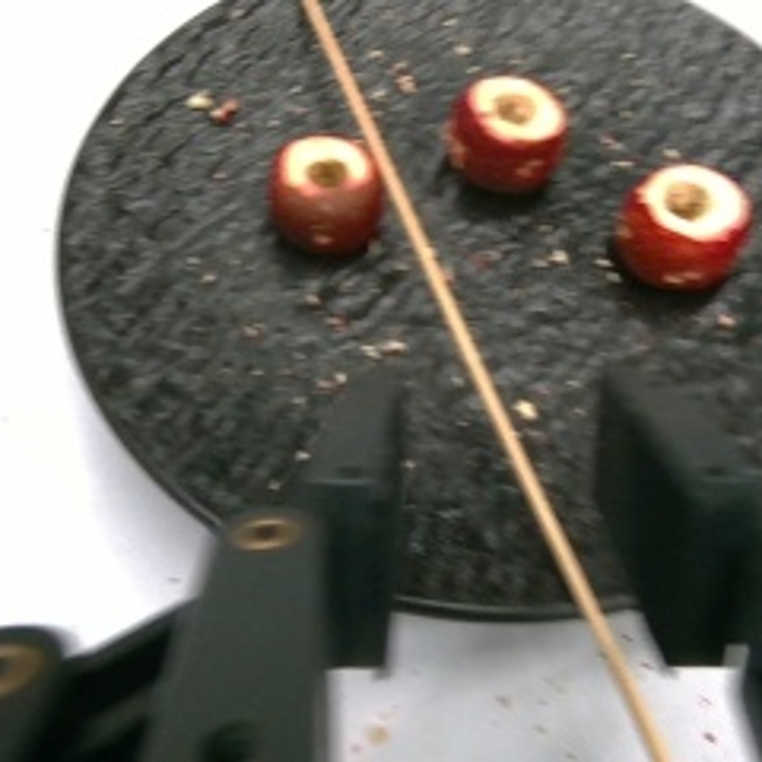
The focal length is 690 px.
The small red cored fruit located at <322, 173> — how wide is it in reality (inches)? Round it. Somewhere near 1 inch.
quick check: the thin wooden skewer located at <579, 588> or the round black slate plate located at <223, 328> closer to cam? The thin wooden skewer, I think.
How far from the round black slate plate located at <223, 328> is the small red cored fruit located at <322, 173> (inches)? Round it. Somewhere around 2 inches.
